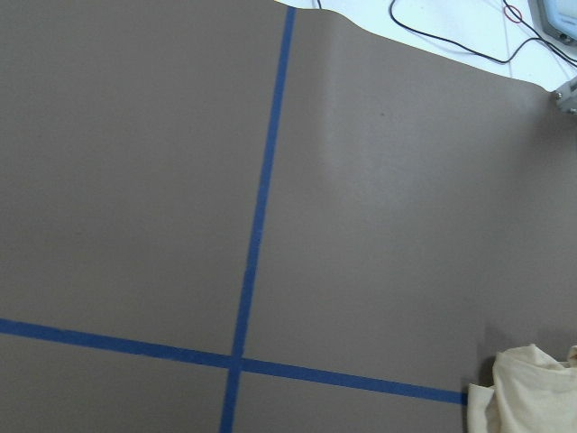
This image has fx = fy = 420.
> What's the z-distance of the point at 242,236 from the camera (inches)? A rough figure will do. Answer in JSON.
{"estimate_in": 15}
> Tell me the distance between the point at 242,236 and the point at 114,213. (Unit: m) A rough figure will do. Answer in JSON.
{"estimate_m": 0.11}
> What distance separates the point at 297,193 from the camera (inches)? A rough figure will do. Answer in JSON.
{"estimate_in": 16}
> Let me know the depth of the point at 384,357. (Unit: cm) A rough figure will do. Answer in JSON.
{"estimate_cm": 37}
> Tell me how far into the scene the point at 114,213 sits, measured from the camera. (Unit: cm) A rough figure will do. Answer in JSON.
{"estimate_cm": 35}
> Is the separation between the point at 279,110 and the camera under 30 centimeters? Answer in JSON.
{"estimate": false}
